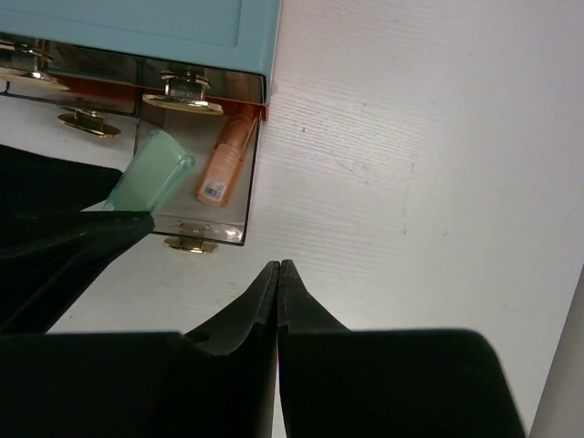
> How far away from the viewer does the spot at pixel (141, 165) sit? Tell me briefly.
It's about 18.4 centimetres away.
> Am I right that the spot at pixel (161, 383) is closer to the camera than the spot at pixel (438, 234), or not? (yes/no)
Yes.
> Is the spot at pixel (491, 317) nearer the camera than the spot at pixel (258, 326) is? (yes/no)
No.
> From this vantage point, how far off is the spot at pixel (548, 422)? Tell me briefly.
Depth: 34.6 centimetres.
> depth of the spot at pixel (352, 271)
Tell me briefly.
32.0 centimetres from the camera.
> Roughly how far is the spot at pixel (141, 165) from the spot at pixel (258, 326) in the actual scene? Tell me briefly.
Looks like 13.4 centimetres.
